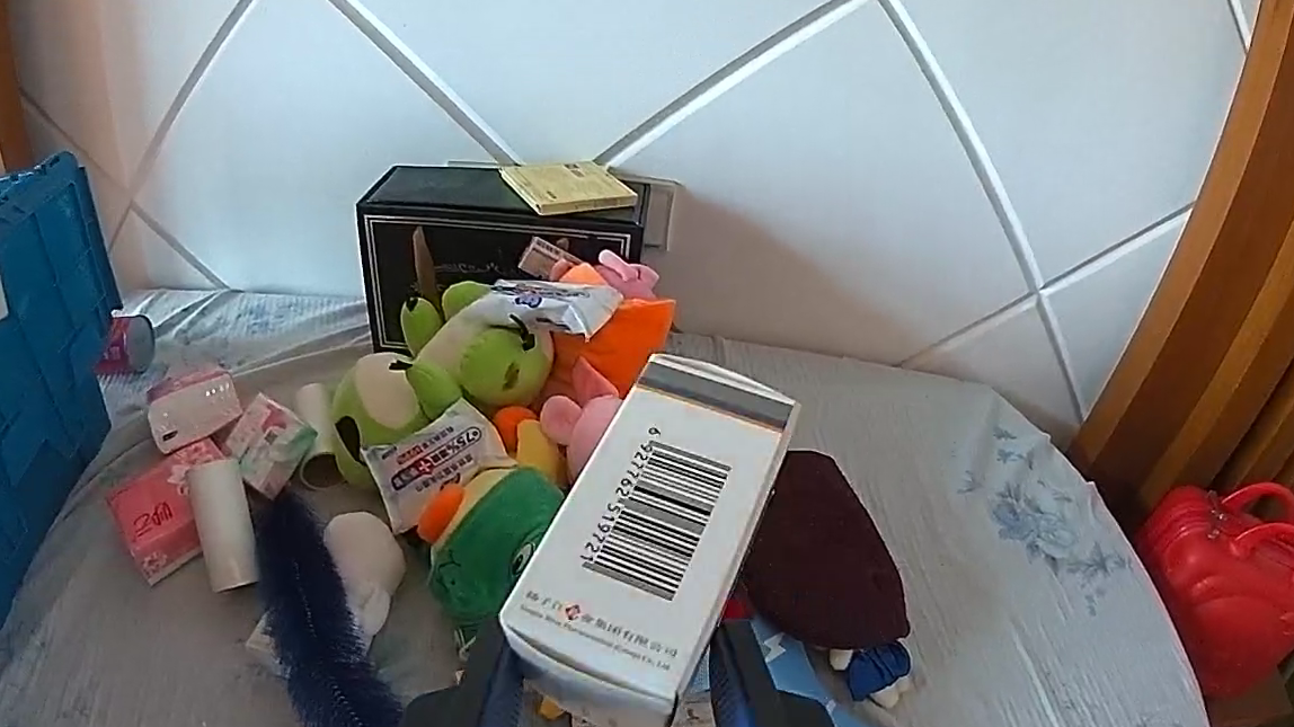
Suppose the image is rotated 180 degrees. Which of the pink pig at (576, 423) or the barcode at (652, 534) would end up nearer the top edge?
the barcode

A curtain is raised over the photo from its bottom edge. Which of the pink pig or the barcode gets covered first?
the barcode

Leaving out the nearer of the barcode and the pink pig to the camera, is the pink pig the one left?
yes

